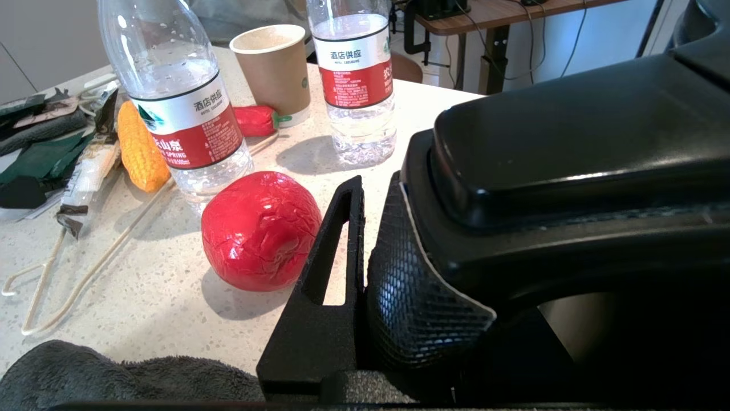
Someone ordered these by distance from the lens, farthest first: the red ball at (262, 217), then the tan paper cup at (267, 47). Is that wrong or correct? wrong
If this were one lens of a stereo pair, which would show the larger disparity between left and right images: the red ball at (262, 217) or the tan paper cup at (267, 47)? the red ball
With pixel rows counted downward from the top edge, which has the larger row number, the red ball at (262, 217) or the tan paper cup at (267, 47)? the red ball
